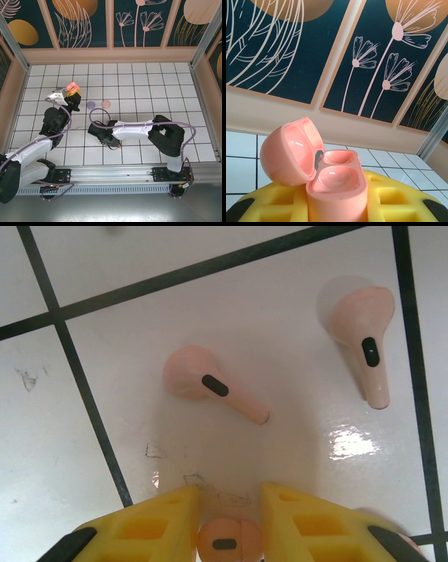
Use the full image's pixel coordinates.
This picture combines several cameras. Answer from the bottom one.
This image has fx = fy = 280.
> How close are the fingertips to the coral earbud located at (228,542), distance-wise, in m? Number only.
0.014
